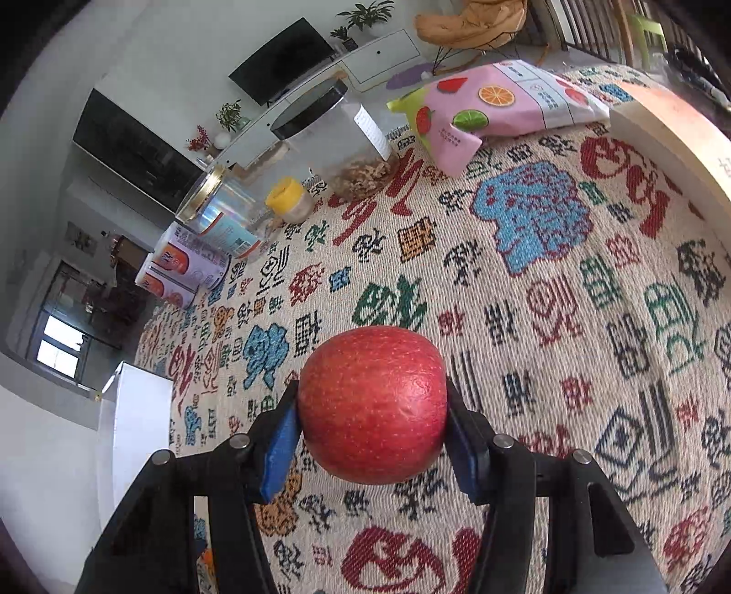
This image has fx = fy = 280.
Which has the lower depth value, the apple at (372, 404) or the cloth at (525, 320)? the apple
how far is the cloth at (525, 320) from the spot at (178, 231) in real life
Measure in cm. approximately 42.7 cm
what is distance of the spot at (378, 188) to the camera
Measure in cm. approximately 26.8 cm
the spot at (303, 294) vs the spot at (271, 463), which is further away the spot at (303, 294)
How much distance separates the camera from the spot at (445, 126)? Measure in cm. approximately 18.8 cm
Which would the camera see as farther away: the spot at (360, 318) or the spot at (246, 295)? the spot at (246, 295)
